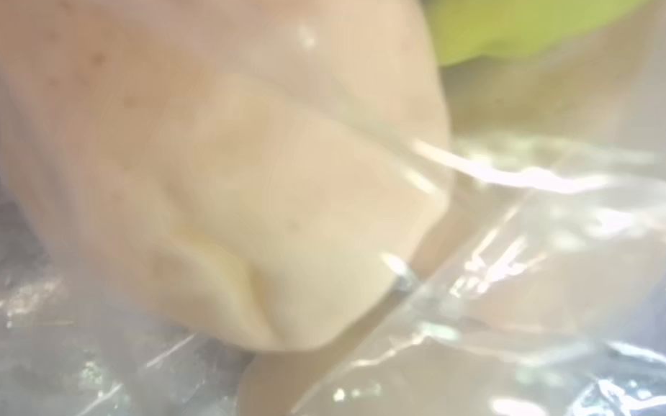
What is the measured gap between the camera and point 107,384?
0.13 meters

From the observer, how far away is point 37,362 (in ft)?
0.37

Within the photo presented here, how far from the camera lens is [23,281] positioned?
0.338 ft

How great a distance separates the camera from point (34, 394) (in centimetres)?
11.6

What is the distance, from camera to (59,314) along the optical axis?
11.1 centimetres

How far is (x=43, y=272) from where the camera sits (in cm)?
10.5

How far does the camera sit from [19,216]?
9.7cm
